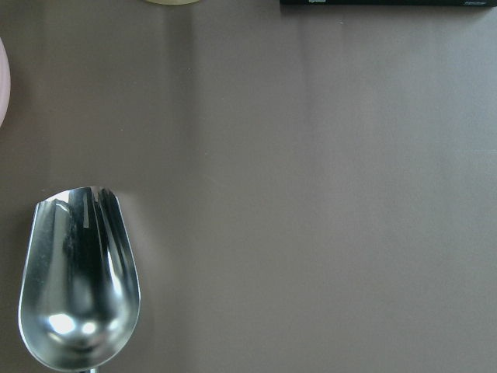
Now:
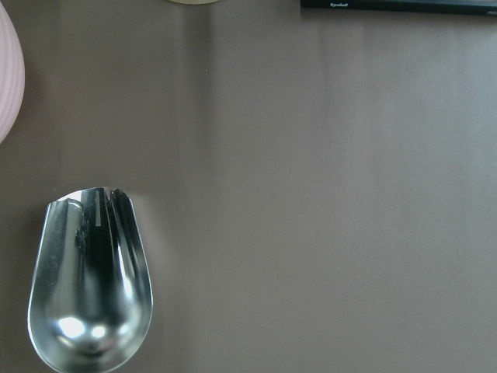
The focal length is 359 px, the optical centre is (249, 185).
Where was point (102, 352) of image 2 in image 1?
[92, 347]
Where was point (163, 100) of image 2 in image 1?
[147, 99]
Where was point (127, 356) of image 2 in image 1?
[117, 350]
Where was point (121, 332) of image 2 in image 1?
[111, 327]
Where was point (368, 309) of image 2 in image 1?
[356, 300]
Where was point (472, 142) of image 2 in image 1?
[454, 131]
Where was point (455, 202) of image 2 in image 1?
[439, 191]
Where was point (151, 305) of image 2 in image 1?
[138, 300]
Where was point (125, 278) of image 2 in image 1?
[114, 276]
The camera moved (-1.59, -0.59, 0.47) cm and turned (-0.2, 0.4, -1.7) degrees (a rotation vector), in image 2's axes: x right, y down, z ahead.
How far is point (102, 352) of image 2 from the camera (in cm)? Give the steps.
In image 1: (92, 347)
Lens distortion: small
With the camera's turn undone = (92, 347) rotated by (0.2, -0.4, 1.7) degrees = (85, 341)
Shift in x = 85 - 102 = -17 px
Pixels from centre = 85 - 249 = -164 px
Depth = (focal length * move right - pixels from centre * move ahead) / shift = (359 * (-1.59) - (-164) * 0.47) / (-17) = (-570.81 - (-77.08)) / (-17) = -493.73 / (-17) = 29.0 cm
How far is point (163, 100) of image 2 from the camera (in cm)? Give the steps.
In image 1: (147, 99)
Lens distortion: small
With the camera's turn undone = (147, 99) rotated by (0.2, -0.4, 1.7) degrees = (147, 94)
Shift in x = 147 - 163 = -16 px
Pixels from centre = 147 - 249 = -102 px
Depth = (focal length * move right - pixels from centre * move ahead) / shift = (359 * (-1.59) - (-102) * 0.47) / (-16) = (-570.81 - (-47.94)) / (-16) = -522.87 / (-16) = 32.7 cm
